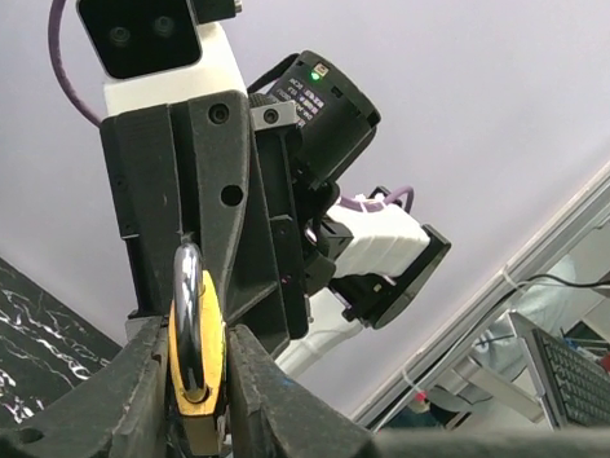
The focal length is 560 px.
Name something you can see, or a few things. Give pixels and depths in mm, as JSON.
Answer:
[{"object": "padlock", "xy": [211, 360], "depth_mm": 123}]

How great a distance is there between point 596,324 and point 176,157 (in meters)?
3.964

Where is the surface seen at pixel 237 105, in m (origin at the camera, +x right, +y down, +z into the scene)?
(-0.025, -0.045, 0.205)

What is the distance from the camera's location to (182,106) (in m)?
0.214

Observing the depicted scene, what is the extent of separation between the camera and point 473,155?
82.3cm

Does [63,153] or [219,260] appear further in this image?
[63,153]

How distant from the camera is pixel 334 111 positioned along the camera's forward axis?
0.294m

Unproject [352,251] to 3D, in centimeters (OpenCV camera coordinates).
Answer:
(3.4, 1.8, 43.6)

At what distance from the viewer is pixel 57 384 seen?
2.226 feet

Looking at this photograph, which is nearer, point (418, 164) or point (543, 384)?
point (543, 384)

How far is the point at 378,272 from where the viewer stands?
20.90 inches

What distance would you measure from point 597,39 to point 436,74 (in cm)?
19.8

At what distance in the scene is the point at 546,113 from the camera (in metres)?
0.813

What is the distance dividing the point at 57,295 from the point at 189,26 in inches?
28.90

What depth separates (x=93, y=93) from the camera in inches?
31.07

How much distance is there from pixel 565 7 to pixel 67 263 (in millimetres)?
773

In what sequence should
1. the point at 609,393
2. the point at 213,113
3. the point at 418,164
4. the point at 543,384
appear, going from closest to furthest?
1. the point at 213,113
2. the point at 543,384
3. the point at 418,164
4. the point at 609,393

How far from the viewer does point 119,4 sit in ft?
0.674
